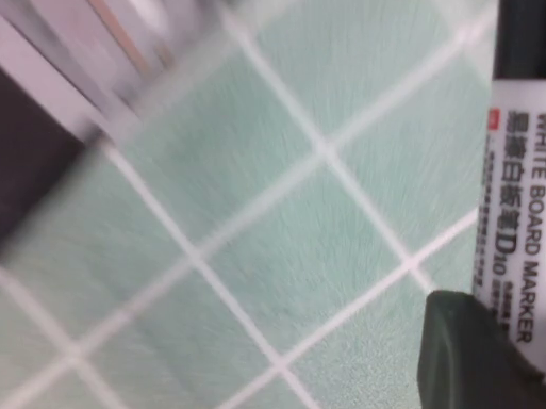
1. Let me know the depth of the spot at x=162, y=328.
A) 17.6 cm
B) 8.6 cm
A) 17.6 cm
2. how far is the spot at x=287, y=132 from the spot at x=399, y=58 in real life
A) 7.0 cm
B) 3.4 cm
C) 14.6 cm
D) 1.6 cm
B) 3.4 cm
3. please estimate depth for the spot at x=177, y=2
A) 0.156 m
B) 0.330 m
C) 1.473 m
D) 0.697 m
A) 0.156 m
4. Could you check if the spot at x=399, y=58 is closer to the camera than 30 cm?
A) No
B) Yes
B) Yes
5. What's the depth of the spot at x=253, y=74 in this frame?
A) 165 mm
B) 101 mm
A) 165 mm
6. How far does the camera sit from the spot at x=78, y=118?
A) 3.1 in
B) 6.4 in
B) 6.4 in
